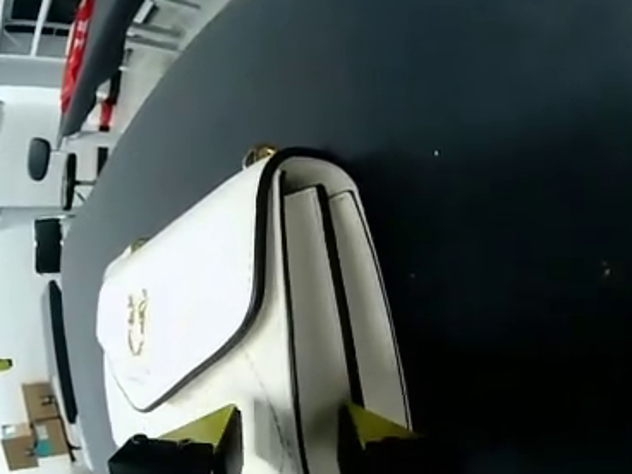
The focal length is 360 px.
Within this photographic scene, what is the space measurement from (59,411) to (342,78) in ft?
10.104

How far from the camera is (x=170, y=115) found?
11.45 inches

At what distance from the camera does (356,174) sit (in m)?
0.150

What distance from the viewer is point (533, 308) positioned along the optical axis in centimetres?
9.8

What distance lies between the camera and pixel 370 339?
121mm

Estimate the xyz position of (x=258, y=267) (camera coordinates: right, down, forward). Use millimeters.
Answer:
(-18, 9, 114)

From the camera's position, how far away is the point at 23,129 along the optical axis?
101.05 inches

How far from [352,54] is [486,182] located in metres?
0.087

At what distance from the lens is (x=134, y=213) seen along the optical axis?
0.348m

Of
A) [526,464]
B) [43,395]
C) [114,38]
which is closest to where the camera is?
[526,464]

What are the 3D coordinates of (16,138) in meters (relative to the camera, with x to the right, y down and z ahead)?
(-2.808, -1.041, 2.507)

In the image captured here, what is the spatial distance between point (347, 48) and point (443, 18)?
0.050 metres

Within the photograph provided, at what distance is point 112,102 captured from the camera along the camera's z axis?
3226 millimetres

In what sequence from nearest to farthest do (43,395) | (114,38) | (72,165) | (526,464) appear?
(526,464) → (114,38) → (72,165) → (43,395)

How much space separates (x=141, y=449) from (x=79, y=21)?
148.2 centimetres

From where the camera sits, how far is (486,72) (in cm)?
10.9

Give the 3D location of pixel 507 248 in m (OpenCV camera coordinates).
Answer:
(0.061, 0.002, 0.105)

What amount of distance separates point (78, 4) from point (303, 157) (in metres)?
4.522

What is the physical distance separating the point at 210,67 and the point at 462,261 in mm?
226

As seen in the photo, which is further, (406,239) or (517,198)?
(406,239)

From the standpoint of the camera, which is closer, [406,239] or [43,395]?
[406,239]

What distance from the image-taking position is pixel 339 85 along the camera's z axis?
158mm

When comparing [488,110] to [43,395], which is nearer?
[488,110]
